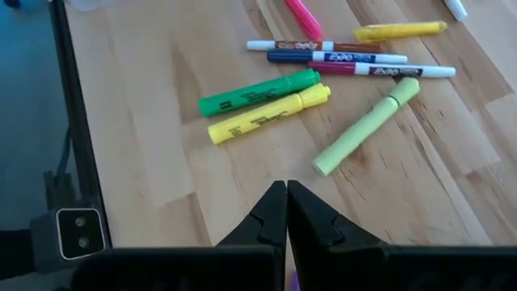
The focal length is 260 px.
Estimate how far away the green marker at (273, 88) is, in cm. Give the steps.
Real span ≈ 12.2 cm
Endpoints: (199, 109), (319, 75)
Span in pixels = √((319 − 199)² + (109 − 75)²) = 125 px
Depth = focal length × real span ÷ span in pixels = 260 × 12.2 ÷ 125 = 25.4 cm
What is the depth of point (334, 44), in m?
0.26
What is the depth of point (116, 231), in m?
0.26
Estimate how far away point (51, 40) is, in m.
0.33
